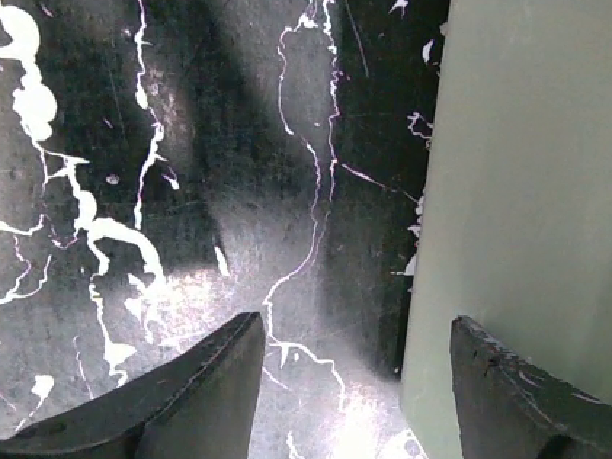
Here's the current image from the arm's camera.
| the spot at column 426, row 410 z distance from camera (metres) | 0.176 |
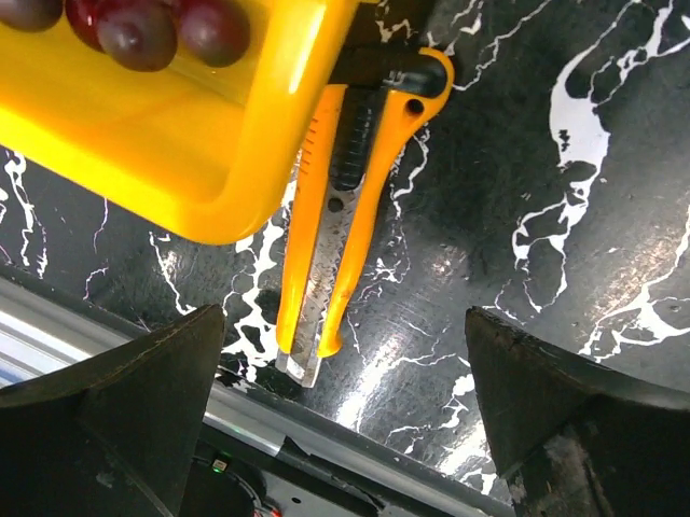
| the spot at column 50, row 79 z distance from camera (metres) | 0.111 |
